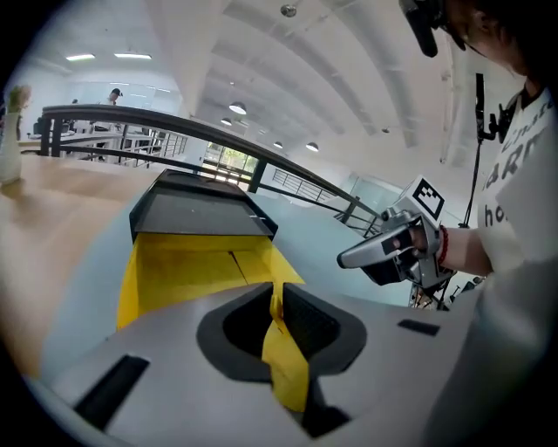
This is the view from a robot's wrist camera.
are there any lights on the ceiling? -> yes, there are several lights up on the ceiling.
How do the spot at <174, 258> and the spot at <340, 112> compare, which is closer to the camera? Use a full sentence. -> Measured from the camera, the closer of the spot at <174, 258> and the spot at <340, 112> is the spot at <174, 258>.
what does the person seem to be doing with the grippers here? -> handling an open box with handheld grippers
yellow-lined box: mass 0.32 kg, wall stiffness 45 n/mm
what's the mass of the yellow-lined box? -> 0.32 kg
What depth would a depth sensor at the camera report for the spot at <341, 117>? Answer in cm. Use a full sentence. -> The estimated depth of the spot at <341, 117> from the camera is 352.1 centimetres.
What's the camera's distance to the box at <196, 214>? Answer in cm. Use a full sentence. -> The distance from the camera to the box at <196, 214> is 17.7 centimetres.
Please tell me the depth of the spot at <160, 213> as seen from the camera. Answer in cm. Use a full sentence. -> Measured from the camera, the spot at <160, 213> is 13.9 centimetres away.
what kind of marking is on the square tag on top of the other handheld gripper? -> it has a blocky black and white pattern, like a fiducial marker.
